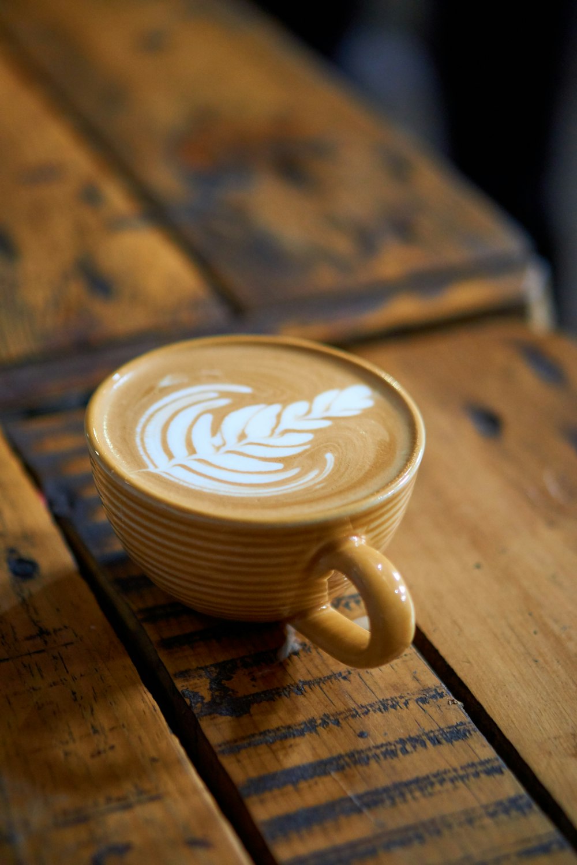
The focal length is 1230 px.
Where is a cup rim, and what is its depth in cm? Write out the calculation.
Pixel: (255, 521)
Opposite edges: (84, 425), (424, 448)
Span in the image = sqrt((424 - 84)**2 + (448 - 425)**2) = 341 px
True span ~ 10.2 cm
Depth = focal length * true span / span in the image = 1230 * 10.2 / 341 = 36.8 cm
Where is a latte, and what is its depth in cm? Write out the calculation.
Pixel: (253, 427)
Opposite edges: (92, 414), (416, 437)
Span in the image = sqrt((416 - 92)**2 + (437 - 414)**2) = 325 px
True span ~ 10.6 cm
Depth = focal length * true span / span in the image = 1230 * 10.6 / 325 = 40.1 cm
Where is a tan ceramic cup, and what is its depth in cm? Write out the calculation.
Pixel: (265, 534)
Opposite edges: (93, 396), (412, 614)
Span in the image = sqrt((412 - 93)**2 + (614 - 396)**2) = 386 px
True span ~ 11.5 cm
Depth = focal length * true span / span in the image = 1230 * 11.5 / 386 = 36.6 cm
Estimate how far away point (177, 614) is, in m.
0.408
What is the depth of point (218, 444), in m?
0.392
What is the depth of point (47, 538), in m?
0.437
